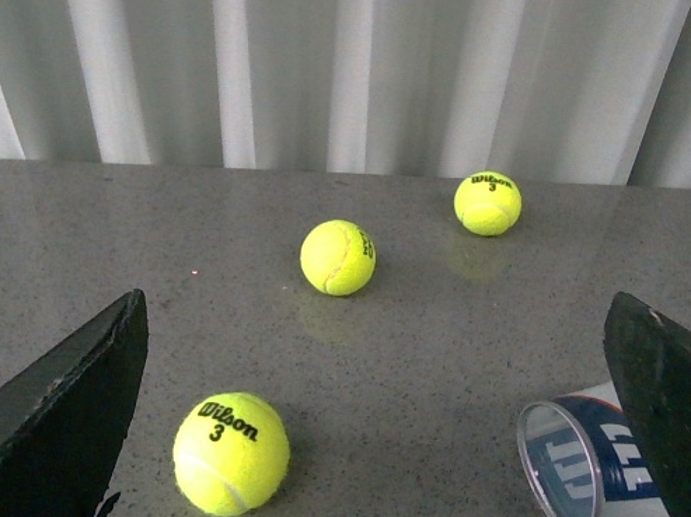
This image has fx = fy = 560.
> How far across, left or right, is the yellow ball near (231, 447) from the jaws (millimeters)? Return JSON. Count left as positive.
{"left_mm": 58}
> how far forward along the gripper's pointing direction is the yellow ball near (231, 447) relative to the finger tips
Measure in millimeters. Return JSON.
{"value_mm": 123}
